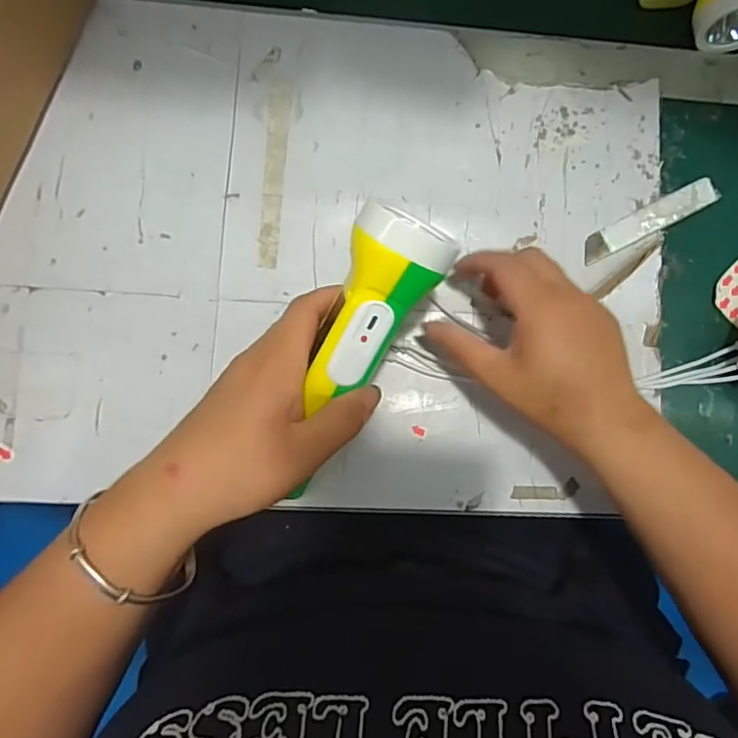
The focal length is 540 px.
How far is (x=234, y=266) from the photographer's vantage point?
36.4 centimetres

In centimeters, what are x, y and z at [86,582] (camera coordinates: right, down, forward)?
(-12.1, 9.1, 26.2)

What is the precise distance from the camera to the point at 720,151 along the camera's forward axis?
358mm

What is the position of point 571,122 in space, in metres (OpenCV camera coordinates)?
(0.145, -0.176, 0.361)

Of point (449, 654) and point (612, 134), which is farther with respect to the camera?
point (612, 134)

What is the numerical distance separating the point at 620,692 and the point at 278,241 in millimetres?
305

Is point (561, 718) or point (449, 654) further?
point (449, 654)

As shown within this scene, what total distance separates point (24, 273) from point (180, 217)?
0.10m

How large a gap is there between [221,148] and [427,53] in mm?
156

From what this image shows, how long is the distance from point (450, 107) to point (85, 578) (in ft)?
1.12

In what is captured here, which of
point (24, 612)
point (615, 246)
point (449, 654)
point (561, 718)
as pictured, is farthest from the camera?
point (615, 246)

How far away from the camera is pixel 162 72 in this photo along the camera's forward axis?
36.9 centimetres

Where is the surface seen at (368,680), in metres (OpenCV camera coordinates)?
(0.002, 0.122, 0.227)

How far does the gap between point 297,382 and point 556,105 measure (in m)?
0.27

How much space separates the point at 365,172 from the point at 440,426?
0.18 metres

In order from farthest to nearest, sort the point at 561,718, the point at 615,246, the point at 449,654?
the point at 615,246
the point at 449,654
the point at 561,718

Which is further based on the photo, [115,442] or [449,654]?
[115,442]

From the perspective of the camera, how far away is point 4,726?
26.9cm

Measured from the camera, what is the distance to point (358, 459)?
1.167ft

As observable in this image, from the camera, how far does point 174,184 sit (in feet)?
1.20

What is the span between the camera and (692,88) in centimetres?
36.0

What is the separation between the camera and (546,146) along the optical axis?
361mm

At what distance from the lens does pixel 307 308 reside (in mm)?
286
